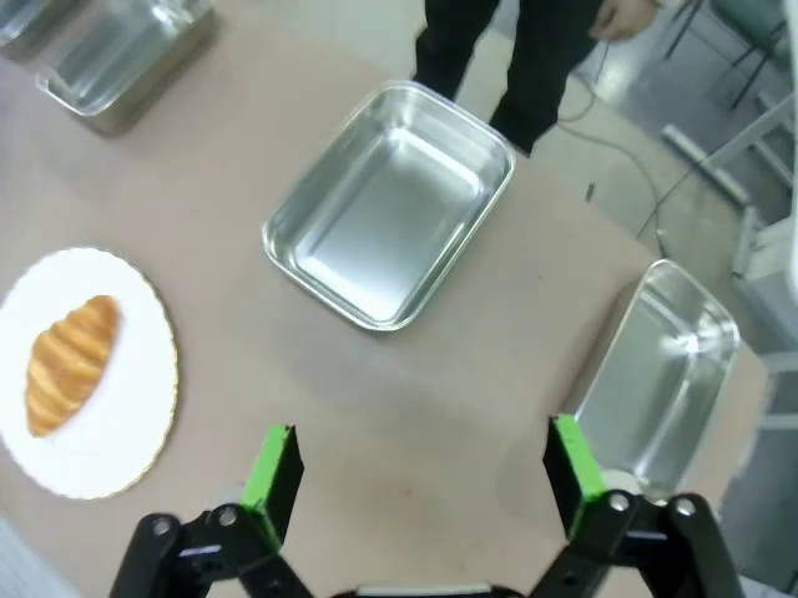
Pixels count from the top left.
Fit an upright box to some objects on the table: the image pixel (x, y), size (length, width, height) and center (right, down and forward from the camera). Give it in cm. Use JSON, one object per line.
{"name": "silver metal tray", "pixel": [647, 393], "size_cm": [17.5, 13.9, 5.4], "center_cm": [21.8, 6.4, 34.0]}
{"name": "silver metal tray", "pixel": [378, 222], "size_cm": [18.5, 12.9, 5.1], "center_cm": [-0.5, -7.5, 35.2]}

